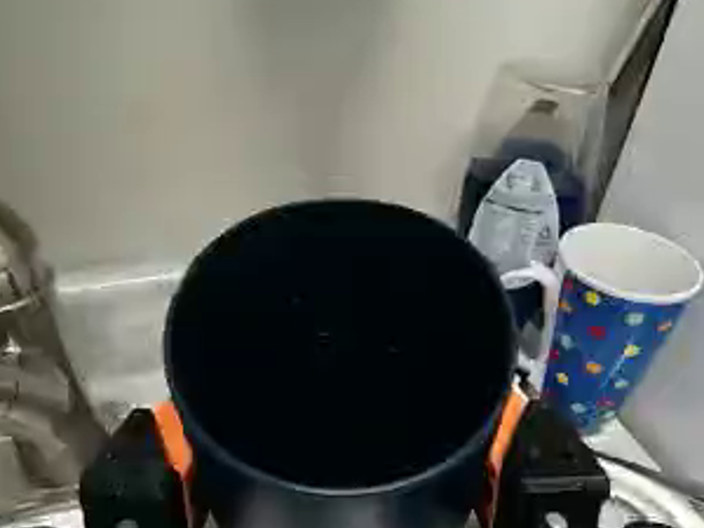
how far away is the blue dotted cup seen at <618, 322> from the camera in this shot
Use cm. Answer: 35.0 cm.
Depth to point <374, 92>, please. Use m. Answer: 0.407 m.
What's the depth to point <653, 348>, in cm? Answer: 36.7 cm.
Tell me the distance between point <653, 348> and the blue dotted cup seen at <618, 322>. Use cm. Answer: 4.0 cm.
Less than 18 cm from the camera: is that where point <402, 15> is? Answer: No.
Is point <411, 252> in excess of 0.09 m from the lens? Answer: Yes.
